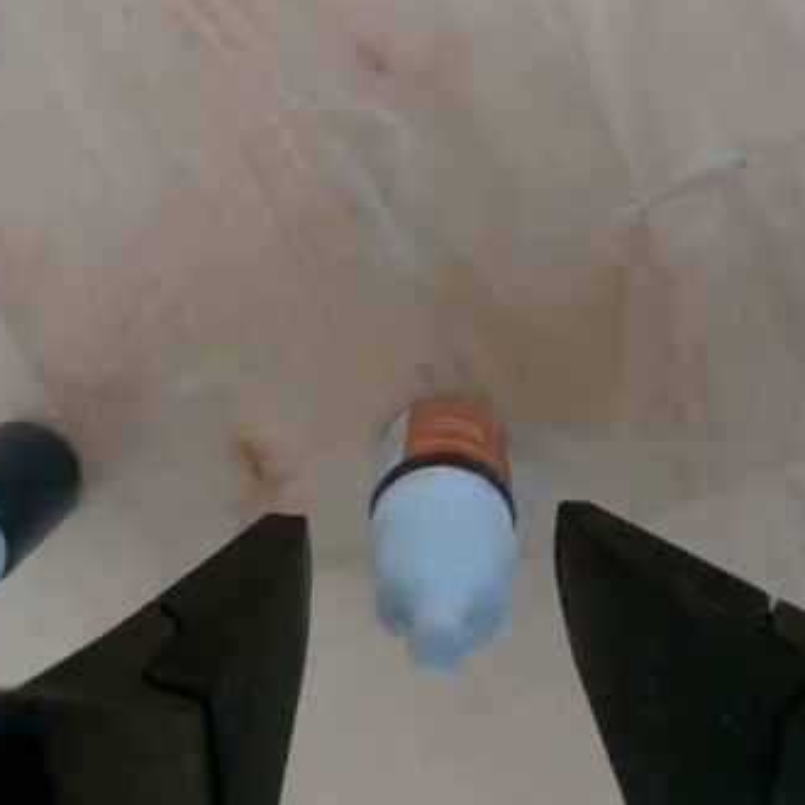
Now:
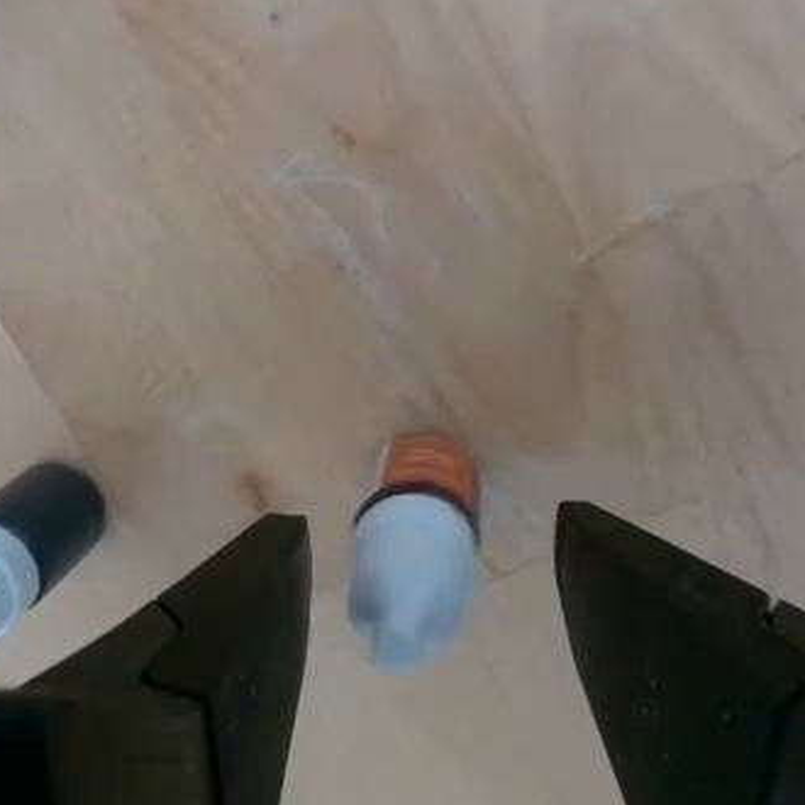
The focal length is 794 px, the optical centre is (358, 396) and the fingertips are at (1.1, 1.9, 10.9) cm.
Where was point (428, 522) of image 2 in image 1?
[460, 497]
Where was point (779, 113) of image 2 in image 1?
out of view
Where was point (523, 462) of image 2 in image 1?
[555, 437]
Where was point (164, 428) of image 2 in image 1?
[153, 386]
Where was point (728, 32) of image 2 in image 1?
out of view
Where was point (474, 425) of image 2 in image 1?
[501, 395]
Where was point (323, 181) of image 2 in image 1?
[344, 109]
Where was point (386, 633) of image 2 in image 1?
[419, 620]
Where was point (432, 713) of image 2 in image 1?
[443, 705]
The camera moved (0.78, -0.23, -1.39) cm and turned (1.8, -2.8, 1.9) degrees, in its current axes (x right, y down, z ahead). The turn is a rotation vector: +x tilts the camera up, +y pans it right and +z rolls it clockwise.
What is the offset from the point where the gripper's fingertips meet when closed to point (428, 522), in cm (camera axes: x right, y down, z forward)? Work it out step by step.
Match in image 1: (460, 497)
Lens distortion: small
Corrected for the turn = (460, 497) rotated by (-1.8, 2.8, -1.9) degrees = (504, 519)
Disparity in x = 504 − 428 = 76 px
Pixels from centre = 504 − 358 = 146 px
Depth = (focal length × move right − pixels from centre × move ahead) / disparity = (794 × 0.78 − 146 × (-1.39)) / 76 = (619.32 − (-202.94)) / 76 = 822.26 / 76 = 10.8 cm
Right of the camera = (x − centre x) × depth / focal length = (428 − 358) × 10.8 / 794 = 1.0 cm
Down from the camera = (y − centre y) × depth / focal length = (522 − 396) × 10.8 / 794 = 1.7 cm
Offset = (right, down, depth) − fingertips = (1.0, 1.7, 10.8) − (1.1, 1.9, 10.9) = (-0.1, -0.2, -0.1) cm
Would the fingertips close on that exact spot? yes
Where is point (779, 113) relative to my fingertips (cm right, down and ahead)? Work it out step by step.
Match in image 1: out of view, so can't triangulate
Depth ≈ 11.0 cm
Right of the camera = (x − centre x) × depth / focal length = (779 − 358) × 11.0 / 794 = 5.8 cm
Down from the camera = (y − centre y) × depth / focal length = (113 − 396) × 11.0 / 794 = -3.9 cm
Offset = (right, down, depth) − fingertips = (5.8, -3.9, 11.0) − (1.1, 1.9, 10.9) = (4.7, -5.8, 0.1) cm
Would the fingertips close on that exact spot? no
